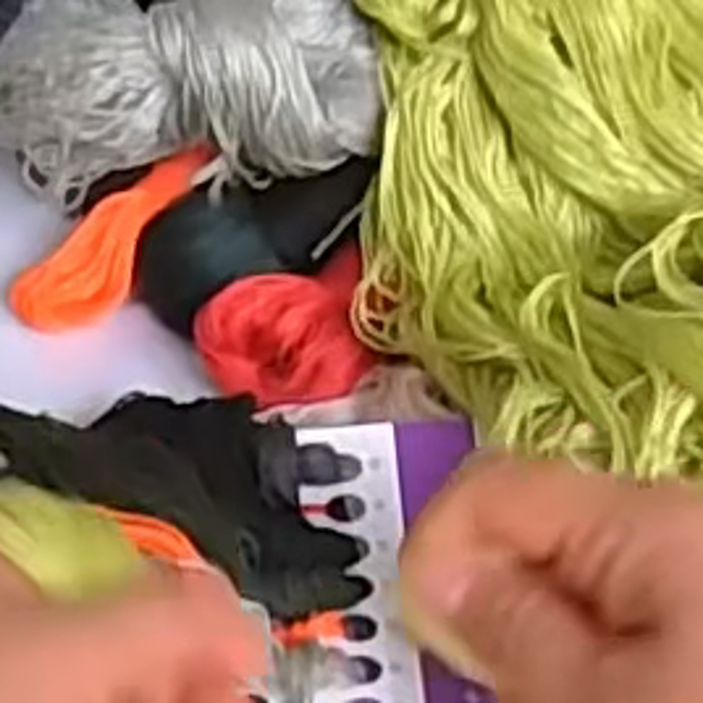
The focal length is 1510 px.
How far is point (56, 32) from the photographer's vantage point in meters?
0.50

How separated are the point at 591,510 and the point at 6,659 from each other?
12.8 centimetres

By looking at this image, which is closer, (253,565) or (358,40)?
(253,565)

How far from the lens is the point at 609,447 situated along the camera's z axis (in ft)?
1.41

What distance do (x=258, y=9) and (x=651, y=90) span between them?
0.13 metres

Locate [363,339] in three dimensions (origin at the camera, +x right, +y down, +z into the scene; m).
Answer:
(0.004, -0.004, 0.524)

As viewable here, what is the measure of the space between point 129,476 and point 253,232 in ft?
0.43

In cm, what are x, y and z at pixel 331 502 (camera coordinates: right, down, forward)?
(-0.6, 4.5, 45.4)

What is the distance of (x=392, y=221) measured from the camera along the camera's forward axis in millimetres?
510

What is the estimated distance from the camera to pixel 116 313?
569mm

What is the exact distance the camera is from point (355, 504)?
454 millimetres

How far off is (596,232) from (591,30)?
0.214 ft

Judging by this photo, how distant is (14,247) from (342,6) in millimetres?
173

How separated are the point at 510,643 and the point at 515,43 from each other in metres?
0.23

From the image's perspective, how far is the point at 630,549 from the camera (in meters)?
0.32

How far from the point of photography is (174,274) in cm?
56.5

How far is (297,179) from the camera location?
0.56 metres

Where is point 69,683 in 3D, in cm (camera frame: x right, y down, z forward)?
(-5.9, 6.9, 31.3)

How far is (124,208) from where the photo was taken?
56.1 centimetres
